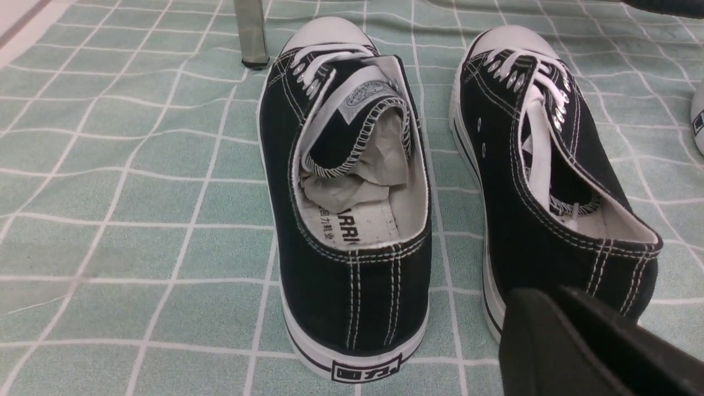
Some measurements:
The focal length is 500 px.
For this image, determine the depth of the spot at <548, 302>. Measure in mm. about 104 mm
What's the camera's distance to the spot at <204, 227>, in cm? about 28.5 cm
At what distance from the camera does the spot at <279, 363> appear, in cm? about 22.7 cm
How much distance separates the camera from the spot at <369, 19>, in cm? about 48.4 cm
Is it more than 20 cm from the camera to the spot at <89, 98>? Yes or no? yes
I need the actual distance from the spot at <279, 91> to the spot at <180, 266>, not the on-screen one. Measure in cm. about 11.4 cm
